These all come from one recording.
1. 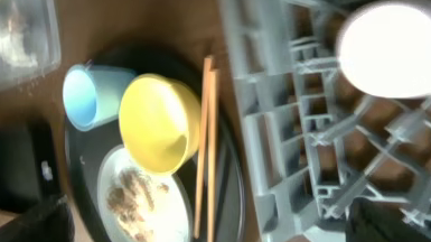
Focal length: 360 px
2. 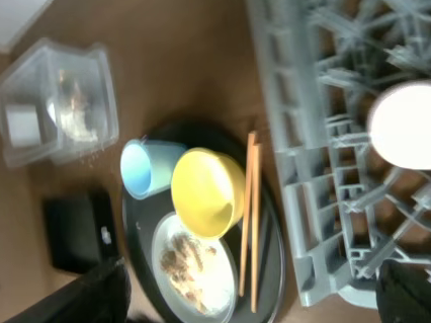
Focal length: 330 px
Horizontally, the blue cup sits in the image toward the left.
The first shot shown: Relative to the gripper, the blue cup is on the left.
